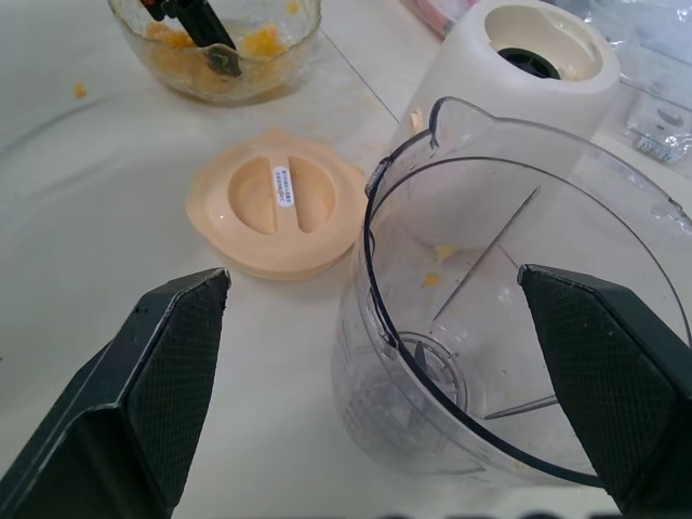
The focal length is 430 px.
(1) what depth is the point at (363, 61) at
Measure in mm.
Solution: 448 millimeters
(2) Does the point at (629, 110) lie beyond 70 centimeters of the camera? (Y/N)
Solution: N
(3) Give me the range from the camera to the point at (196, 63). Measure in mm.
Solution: 330 millimeters
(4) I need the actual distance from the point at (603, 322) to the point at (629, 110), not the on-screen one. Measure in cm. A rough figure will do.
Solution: 51 centimeters
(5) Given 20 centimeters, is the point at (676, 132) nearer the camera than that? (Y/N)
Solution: N
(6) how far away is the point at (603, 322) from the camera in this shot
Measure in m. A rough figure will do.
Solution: 0.07 meters
